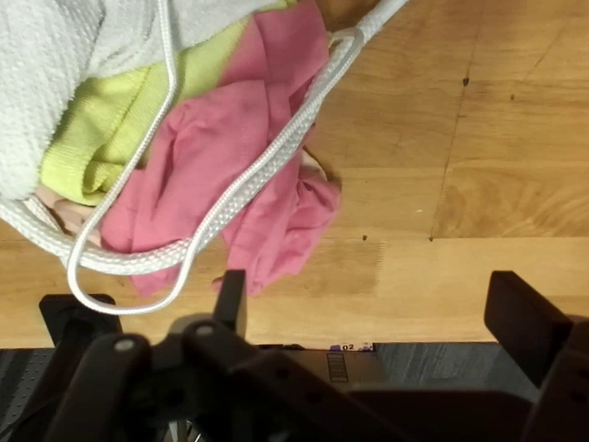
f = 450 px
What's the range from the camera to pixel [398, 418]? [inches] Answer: Roughly 3.4 inches.
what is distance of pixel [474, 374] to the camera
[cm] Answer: 200.0 centimeters.
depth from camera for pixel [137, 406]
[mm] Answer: Its depth is about 99 millimeters.
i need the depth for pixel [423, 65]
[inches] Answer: Roughly 14.0 inches from the viewpoint.
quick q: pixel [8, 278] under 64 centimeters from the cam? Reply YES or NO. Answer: YES.
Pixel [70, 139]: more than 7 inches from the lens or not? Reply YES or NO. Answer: YES.
